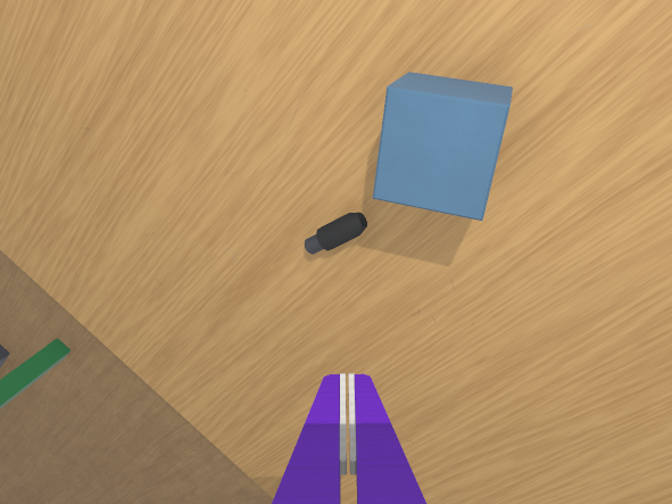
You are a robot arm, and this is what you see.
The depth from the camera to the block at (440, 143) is 25 cm.
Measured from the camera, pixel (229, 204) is 37 cm away.
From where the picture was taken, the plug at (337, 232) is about 34 cm away.
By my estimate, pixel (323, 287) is 38 cm from the camera.
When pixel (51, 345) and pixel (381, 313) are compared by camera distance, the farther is pixel (51, 345).
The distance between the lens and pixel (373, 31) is 29 cm.
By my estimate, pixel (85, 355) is 156 cm from the camera.
